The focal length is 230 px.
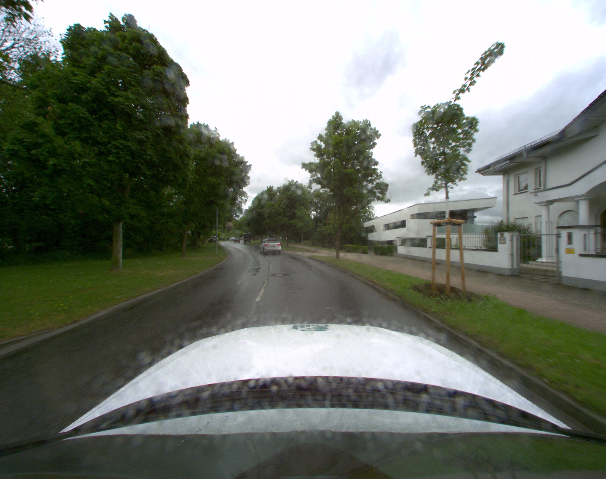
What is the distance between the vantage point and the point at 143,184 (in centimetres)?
1051

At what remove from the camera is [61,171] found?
750cm

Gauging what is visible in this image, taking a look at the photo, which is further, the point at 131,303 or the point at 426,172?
the point at 131,303

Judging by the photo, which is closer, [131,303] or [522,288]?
[131,303]

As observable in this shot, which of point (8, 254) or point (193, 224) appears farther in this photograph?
point (193, 224)

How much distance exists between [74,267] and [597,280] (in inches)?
746

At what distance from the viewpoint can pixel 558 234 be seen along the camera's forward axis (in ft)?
22.9

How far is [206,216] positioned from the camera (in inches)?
993

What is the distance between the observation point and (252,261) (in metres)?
16.2

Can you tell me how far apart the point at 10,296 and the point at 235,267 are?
328 inches

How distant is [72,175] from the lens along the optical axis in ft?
30.1

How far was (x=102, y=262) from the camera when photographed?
496 inches

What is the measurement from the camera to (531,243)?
42.6 ft

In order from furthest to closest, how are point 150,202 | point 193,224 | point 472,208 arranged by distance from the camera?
point 472,208, point 193,224, point 150,202

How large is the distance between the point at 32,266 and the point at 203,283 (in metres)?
9.11

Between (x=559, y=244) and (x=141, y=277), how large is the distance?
552 inches

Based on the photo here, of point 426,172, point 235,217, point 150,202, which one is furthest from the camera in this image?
point 235,217

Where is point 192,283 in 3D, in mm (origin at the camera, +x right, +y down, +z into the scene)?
(-4379, 1693, 8633)

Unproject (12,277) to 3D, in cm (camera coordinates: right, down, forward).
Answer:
(-959, 126, 737)

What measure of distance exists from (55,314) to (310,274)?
7.40 meters

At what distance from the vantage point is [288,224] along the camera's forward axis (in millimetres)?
35401

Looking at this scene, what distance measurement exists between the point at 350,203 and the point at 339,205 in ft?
2.63

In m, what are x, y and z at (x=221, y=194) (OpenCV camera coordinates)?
(-7.00, -3.49, 18.39)
